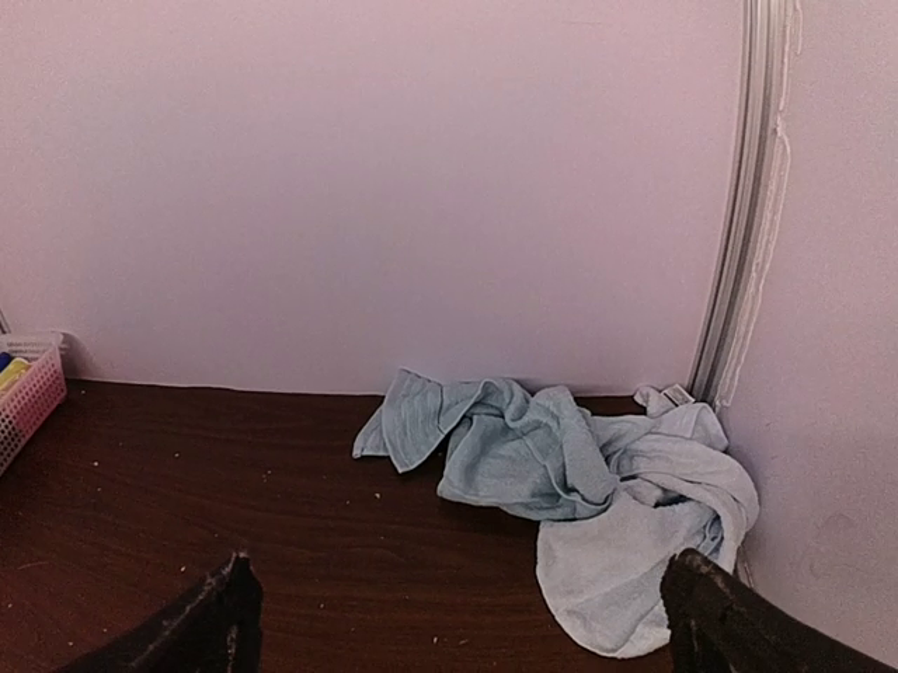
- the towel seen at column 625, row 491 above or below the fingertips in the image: Above.
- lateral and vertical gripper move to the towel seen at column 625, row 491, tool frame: Right: 152 mm; down: 206 mm.
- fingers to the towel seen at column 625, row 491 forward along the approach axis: 247 mm.
